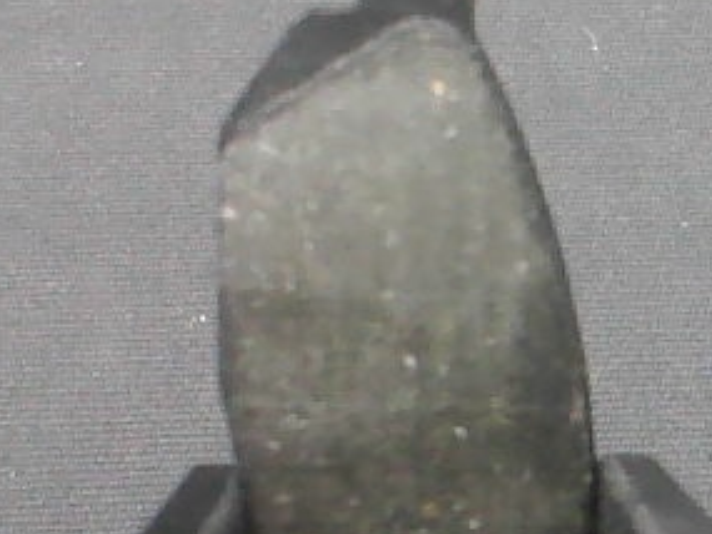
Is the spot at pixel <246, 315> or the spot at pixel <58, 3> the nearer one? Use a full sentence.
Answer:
The nearer to the camera, of the spot at pixel <246, 315> and the spot at pixel <58, 3>, is the spot at pixel <246, 315>.
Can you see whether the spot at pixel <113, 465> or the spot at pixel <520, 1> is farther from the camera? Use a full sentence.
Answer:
Given the spot at pixel <113, 465> and the spot at pixel <520, 1>, the farther one from the lens is the spot at pixel <520, 1>.
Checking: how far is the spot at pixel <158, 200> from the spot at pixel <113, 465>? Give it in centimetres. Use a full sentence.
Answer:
As the crow flies, the spot at pixel <158, 200> to the spot at pixel <113, 465> is 8.9 centimetres.
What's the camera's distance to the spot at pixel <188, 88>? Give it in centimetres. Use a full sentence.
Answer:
The estimated depth of the spot at pixel <188, 88> from the camera is 41.8 centimetres.
